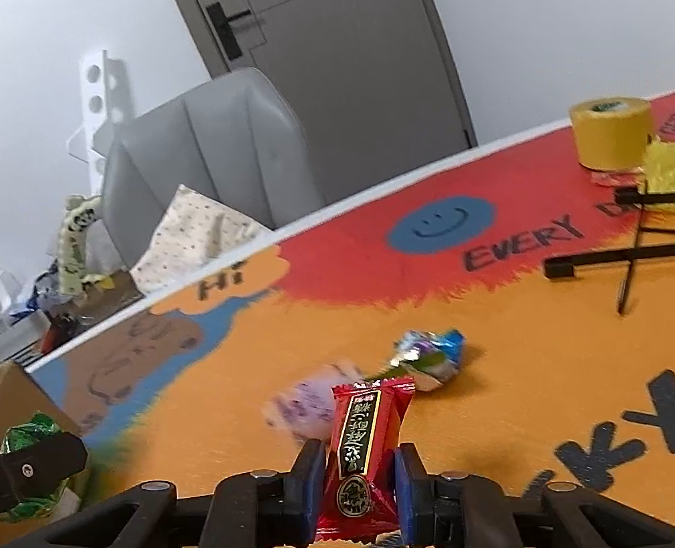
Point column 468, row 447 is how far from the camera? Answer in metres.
approx. 0.23 m
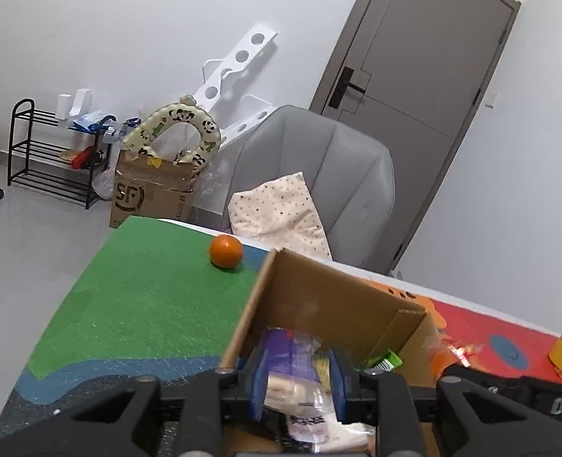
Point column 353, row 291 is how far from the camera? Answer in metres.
approx. 0.31 m
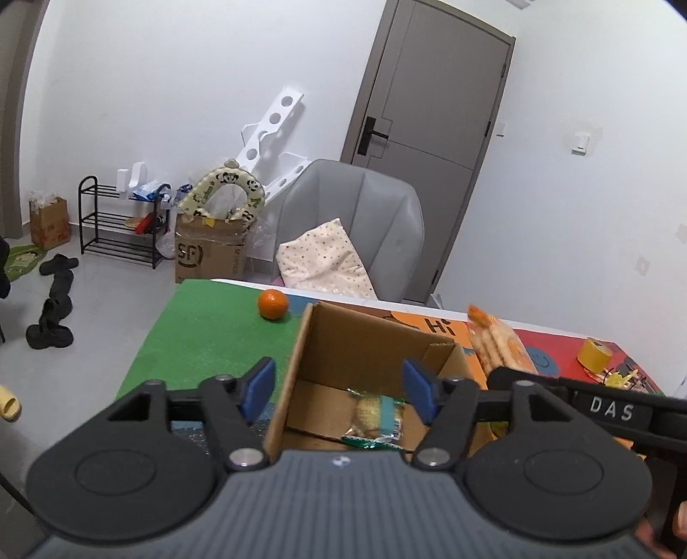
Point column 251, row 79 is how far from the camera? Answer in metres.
approx. 1.49 m
